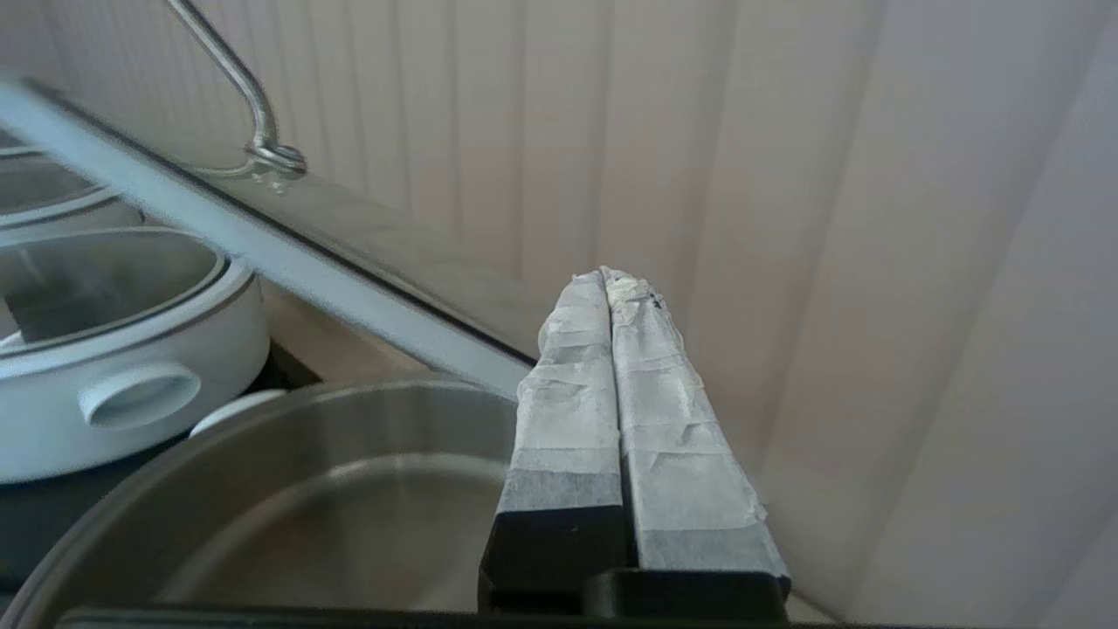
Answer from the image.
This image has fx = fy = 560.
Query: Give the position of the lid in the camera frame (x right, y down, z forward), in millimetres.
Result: (-551, -42, 659)
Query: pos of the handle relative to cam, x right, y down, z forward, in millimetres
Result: (-355, 67, 476)
